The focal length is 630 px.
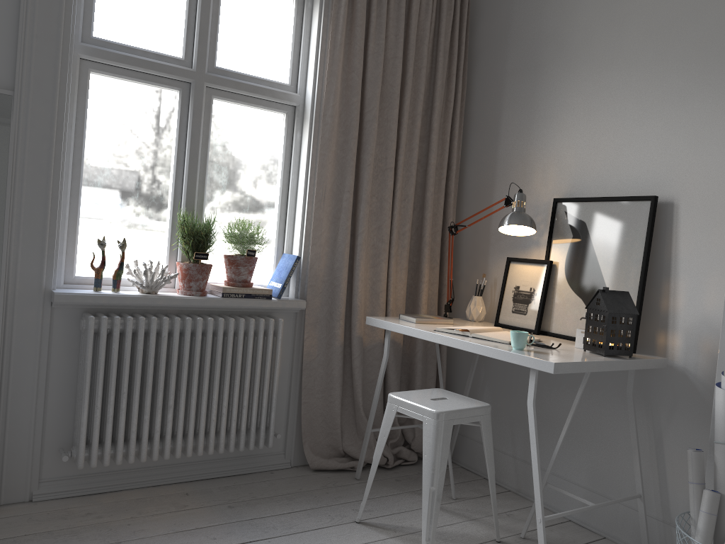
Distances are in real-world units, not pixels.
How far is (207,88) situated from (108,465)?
1.65 m

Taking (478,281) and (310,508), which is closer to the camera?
(310,508)

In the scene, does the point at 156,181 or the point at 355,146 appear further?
the point at 355,146

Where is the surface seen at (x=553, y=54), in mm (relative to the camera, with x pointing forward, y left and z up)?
(2946, -895, 1008)

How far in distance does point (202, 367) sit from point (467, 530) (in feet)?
4.22

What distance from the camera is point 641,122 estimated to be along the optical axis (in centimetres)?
255

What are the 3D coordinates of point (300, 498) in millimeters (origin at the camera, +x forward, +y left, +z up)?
(2692, 266, -979)

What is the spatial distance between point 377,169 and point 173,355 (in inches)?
51.5

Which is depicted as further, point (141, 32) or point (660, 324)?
point (141, 32)

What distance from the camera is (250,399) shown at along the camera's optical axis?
284cm

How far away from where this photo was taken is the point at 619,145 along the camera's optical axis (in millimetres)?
2627

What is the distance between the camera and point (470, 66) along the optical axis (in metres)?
3.42

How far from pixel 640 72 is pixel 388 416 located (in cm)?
173

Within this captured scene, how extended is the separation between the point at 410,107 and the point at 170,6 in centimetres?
122

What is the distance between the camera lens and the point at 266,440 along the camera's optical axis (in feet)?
9.48

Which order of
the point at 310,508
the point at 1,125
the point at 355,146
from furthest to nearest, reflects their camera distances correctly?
the point at 355,146
the point at 310,508
the point at 1,125

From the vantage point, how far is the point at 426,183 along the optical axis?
127 inches

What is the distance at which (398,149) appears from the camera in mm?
3155

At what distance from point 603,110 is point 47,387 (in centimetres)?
255

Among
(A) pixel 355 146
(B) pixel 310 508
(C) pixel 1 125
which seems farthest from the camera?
(A) pixel 355 146

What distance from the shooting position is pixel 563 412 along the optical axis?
278 cm

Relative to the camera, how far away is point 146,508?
2.46m

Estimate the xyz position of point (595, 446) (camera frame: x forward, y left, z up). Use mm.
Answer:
(2644, -979, -744)
